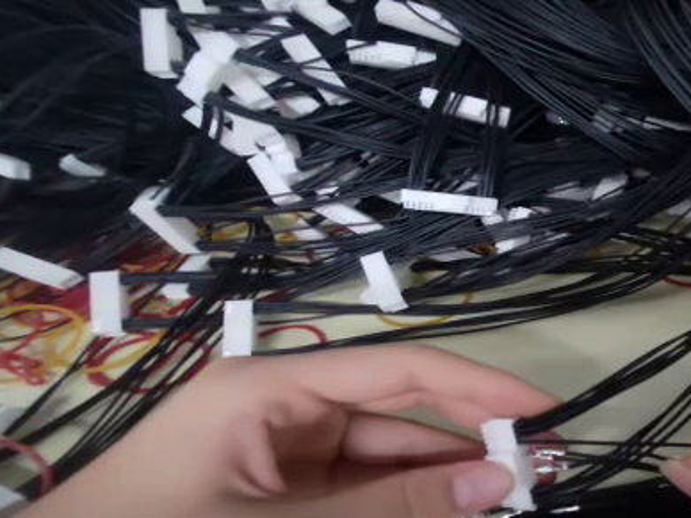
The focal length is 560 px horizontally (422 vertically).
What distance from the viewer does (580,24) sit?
0.201 meters

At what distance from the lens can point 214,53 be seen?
0.749ft

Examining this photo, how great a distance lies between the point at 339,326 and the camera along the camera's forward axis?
0.754 ft

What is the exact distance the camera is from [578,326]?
0.192 metres

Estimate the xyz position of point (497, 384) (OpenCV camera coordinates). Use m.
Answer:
(0.033, 0.039, 0.130)

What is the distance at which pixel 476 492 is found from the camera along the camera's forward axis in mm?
124

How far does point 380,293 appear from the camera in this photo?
209 millimetres

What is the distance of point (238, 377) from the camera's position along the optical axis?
133 millimetres

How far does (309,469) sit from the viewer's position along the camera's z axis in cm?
15.8

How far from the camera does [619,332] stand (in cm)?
18.3

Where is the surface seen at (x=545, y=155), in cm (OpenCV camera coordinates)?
(7.0, -5.3, 20.7)
